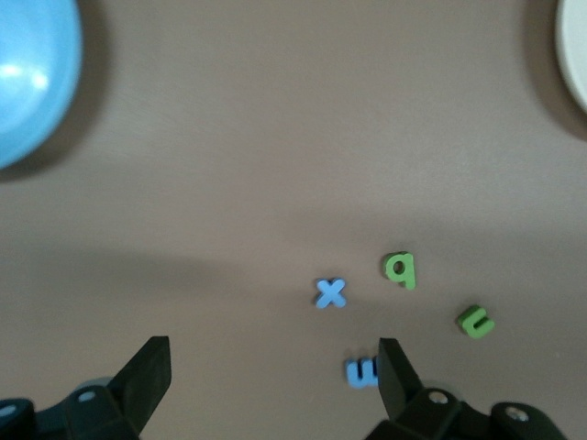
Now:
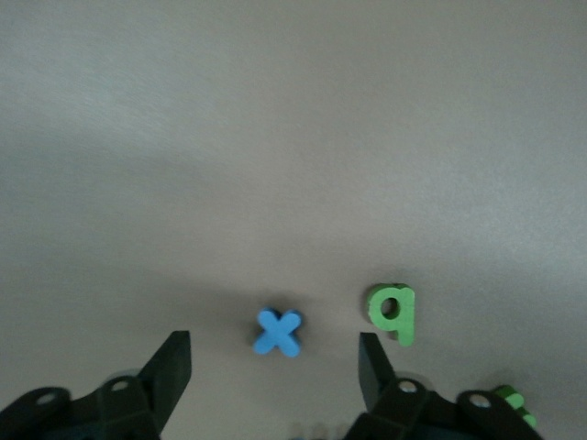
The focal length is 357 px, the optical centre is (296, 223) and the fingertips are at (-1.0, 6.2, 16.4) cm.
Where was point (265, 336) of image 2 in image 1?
[323, 296]
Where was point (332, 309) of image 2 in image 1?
[362, 272]
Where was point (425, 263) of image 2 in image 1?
[416, 235]
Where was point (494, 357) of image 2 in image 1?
[466, 288]
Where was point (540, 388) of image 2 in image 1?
[496, 303]
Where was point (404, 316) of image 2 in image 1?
[408, 271]
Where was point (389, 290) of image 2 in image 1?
[396, 256]
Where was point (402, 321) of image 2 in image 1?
[407, 274]
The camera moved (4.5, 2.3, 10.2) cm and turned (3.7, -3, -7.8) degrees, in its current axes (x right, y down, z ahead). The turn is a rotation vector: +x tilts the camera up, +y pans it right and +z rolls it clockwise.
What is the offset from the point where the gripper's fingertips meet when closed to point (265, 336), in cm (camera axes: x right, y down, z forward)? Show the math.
Same point in image 1: (323, 296)
Lens distortion: small
Without the rotation = (323, 296) rotated by (-3.7, 3, 7.8) degrees = (330, 325)
Shift in x = 330 − 265 = 65 px
Pixels from centre = 330 − 296 = 34 px
Depth = (focal length × move right − pixels from centre × move ahead) / shift = (357 × 4.5 − 34 × 10.2) / 65 = (1606.5 − 346.8) / 65 = 1259.7 / 65 = 19.4 cm
Right of the camera = (x − centre x) × depth / focal length = (265 − 296) × 19.4 / 357 = -1.7 cm
Down from the camera = (y − centre y) × depth / focal length = (336 − 223) × 19.4 / 357 = 6.1 cm
From the fingertips = (right, down, depth) − fingertips = (-1.7, 6.1, 19.4) − (-1.0, 6.2, 16.4) = (-0.7, -0.1, 3.0) cm
Between the fingers? no
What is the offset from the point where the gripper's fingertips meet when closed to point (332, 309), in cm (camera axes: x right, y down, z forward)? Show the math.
Same point in image 1: (362, 272)
Lens distortion: small
Without the rotation = (362, 272) rotated by (-3.7, 3, 7.8) degrees = (373, 306)
Shift in x = 373 − 332 = 41 px
Pixels from centre = 373 − 296 = 77 px
Depth = (focal length × move right − pixels from centre × move ahead) / shift = (357 × 4.5 − 77 × 10.2) / 41 = (1606.5 − 785.4) / 41 = 821.1 / 41 = 20.0 cm
Right of the camera = (x − centre x) × depth / focal length = (332 − 296) × 20.0 / 357 = 2.0 cm
Down from the camera = (y − centre y) × depth / focal length = (309 − 223) × 20.0 / 357 = 4.8 cm
From the fingertips = (right, down, depth) − fingertips = (2.0, 4.8, 20.0) − (-1.0, 6.2, 16.4) = (3.0, -1.4, 3.6) cm
Between the fingers? no
